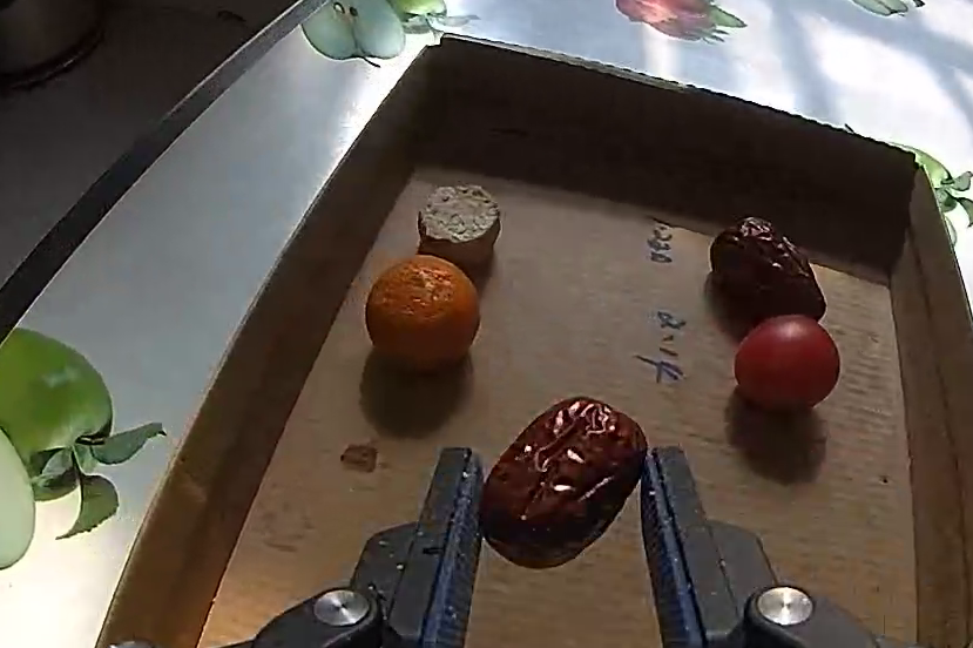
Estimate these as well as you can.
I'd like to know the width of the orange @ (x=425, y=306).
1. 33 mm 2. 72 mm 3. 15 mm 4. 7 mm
1. 33 mm
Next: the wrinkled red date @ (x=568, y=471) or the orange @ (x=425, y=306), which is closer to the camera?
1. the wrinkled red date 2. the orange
1. the wrinkled red date
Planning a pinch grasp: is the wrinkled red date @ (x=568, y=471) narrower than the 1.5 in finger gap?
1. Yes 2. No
1. Yes
